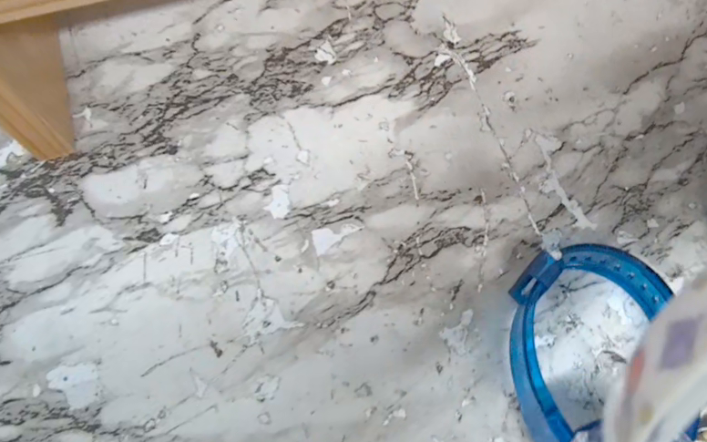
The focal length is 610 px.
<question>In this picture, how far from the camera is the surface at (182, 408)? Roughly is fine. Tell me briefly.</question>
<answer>Estimated at 23 cm.</answer>
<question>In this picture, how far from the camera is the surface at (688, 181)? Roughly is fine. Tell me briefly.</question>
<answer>Estimated at 23 cm.</answer>
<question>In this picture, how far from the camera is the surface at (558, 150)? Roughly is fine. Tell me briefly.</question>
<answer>Estimated at 24 cm.</answer>
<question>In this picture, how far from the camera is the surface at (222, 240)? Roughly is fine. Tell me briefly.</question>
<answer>Estimated at 25 cm.</answer>
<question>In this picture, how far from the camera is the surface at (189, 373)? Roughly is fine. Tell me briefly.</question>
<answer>Estimated at 24 cm.</answer>
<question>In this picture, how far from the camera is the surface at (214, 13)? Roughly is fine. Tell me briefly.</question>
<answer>Estimated at 29 cm.</answer>
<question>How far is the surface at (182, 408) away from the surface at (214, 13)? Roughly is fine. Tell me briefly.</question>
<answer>Best guess: 15 cm.</answer>
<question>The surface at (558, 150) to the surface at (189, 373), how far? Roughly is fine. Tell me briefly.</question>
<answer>Close to 15 cm.</answer>
